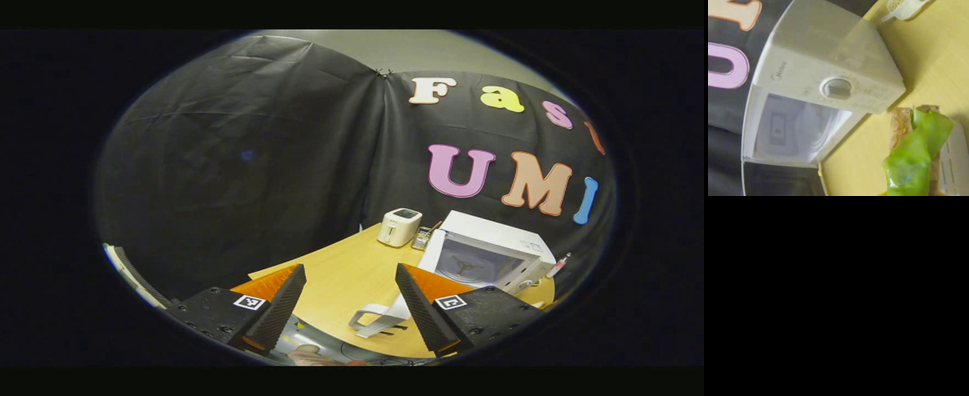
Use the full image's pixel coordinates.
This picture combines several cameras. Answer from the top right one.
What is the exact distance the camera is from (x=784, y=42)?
0.214 metres

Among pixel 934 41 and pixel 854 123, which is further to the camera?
pixel 854 123

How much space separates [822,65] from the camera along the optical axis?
0.794ft

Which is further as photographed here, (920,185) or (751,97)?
(751,97)

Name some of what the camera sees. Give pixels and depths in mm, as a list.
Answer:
- microwave (825, 57): 238 mm

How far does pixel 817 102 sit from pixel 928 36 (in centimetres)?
23.6

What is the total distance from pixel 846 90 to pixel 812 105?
33.4cm

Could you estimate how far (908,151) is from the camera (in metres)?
0.098

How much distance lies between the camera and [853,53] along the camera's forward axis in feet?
0.929

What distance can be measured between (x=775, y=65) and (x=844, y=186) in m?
0.360

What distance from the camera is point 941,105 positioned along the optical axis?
0.250 metres

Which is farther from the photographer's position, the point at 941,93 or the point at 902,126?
the point at 941,93

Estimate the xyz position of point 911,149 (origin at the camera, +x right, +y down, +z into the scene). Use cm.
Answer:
(4.0, 3.3, 9.8)

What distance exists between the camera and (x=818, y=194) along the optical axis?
47.4 cm

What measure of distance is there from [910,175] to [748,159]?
485 mm

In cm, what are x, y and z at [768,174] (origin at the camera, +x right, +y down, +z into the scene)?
(-20.9, 21.7, 46.2)

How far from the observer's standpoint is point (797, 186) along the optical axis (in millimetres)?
473

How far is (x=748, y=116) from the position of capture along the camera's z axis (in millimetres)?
349
